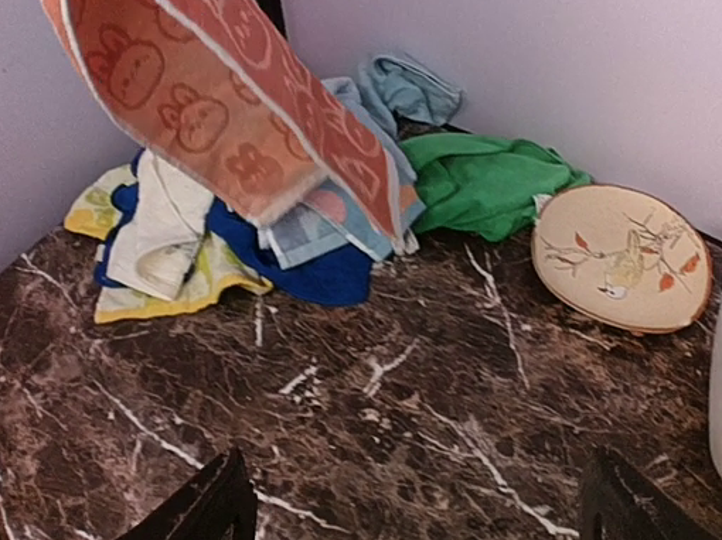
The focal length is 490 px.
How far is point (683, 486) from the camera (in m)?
0.314
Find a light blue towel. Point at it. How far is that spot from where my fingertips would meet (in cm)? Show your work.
Where the fingertips would meet: pixel (416, 477), depth ~ 9.4 cm
Light blue towel: pixel (394, 82), depth ~ 65.0 cm
Ahead = object depth - fingertip depth = 65.0 - 9.4 = 55.6 cm
Right of the fingertips ~ -2.8 cm
Down from the fingertips ~ -25.8 cm
Straight-line distance = sqrt(ahead**2 + right**2 + down**2) = sqrt(55.6**2 + (-2.8)**2 + (-25.8)**2) = 61.4 cm
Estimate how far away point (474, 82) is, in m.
0.621
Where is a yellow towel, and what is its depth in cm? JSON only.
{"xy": [92, 216], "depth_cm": 52.3}
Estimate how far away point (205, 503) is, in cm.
7.1
